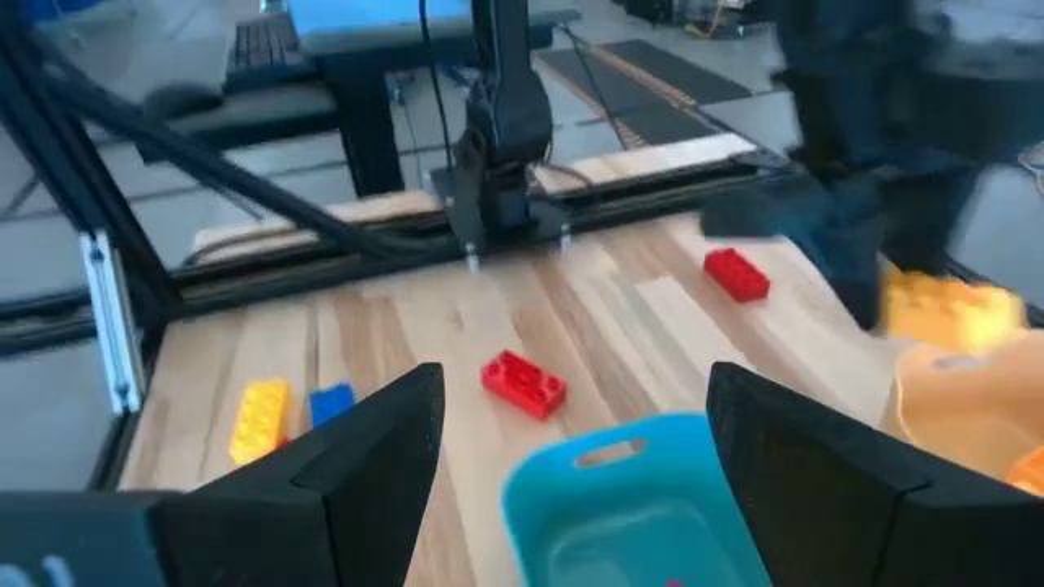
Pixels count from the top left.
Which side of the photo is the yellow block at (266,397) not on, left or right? right
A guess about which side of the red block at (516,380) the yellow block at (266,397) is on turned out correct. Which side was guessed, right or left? left
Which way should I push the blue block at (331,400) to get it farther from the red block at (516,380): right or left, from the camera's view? left
